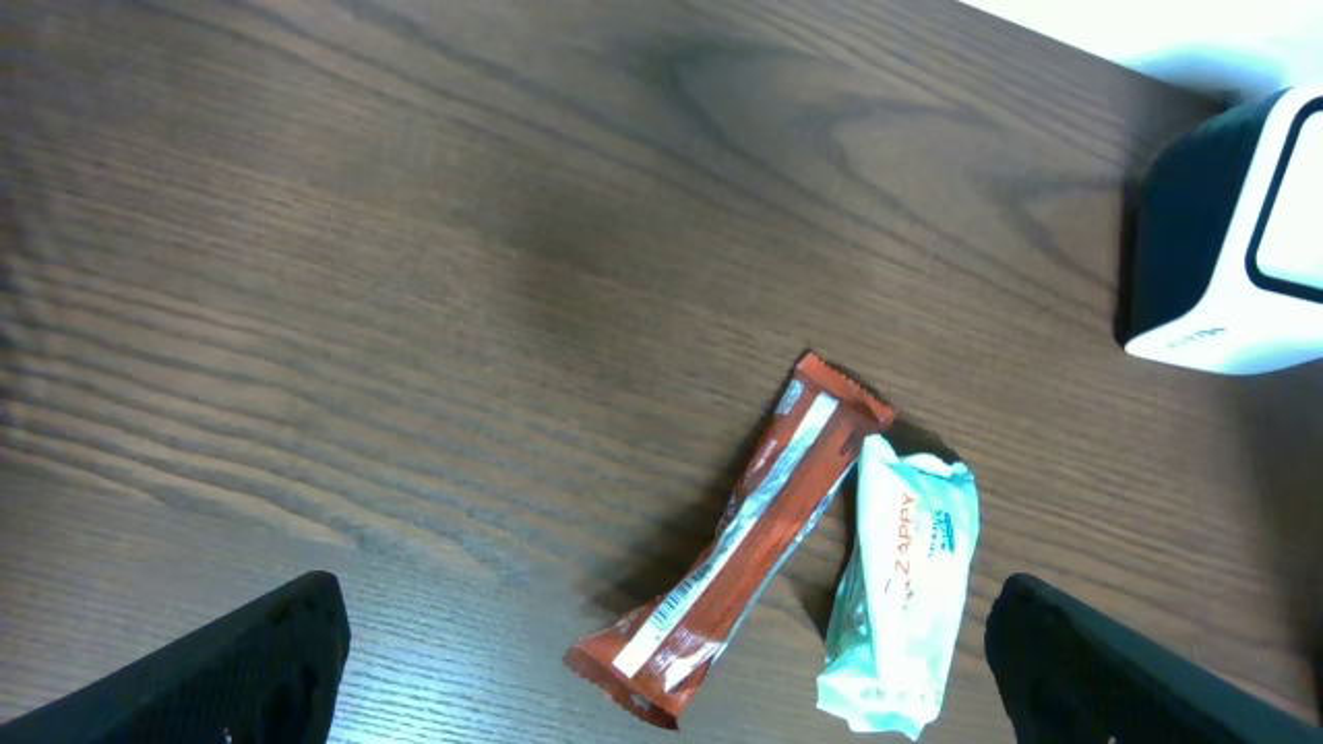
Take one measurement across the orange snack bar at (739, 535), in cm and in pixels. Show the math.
Physical size ≈ 17.3 cm
Endpoints: (614, 700), (855, 383)
Size in the image = sqrt((855 - 614)^2 + (700 - 383)^2) = 398 px
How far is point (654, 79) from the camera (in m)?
0.327
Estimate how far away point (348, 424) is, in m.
0.280
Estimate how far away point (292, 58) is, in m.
0.296
